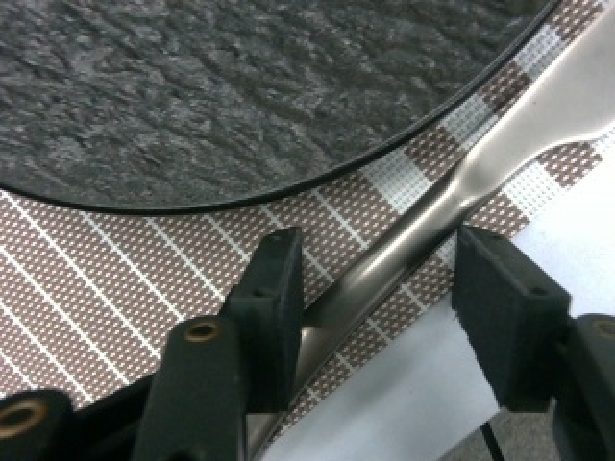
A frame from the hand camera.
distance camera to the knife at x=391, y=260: 10.0 cm
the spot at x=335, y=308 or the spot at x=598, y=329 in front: the spot at x=598, y=329
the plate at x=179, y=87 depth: 9.7 cm
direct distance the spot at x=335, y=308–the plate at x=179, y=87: 6.2 cm
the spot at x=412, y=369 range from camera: 10.7 cm
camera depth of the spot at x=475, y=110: 9.8 cm
